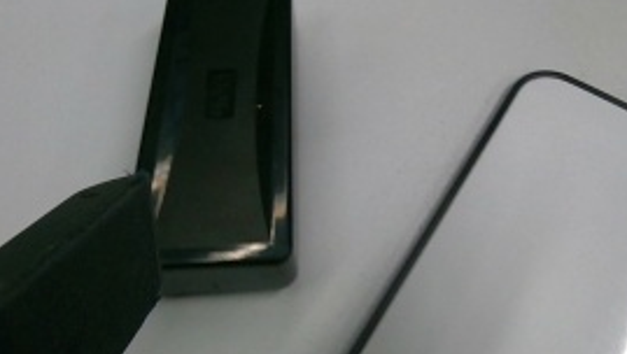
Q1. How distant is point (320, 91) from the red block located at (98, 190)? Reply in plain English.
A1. I can't see the red block here.

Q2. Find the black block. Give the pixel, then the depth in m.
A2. (220, 129), 0.175 m

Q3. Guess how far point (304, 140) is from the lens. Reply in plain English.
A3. About 0.205 m from the camera.

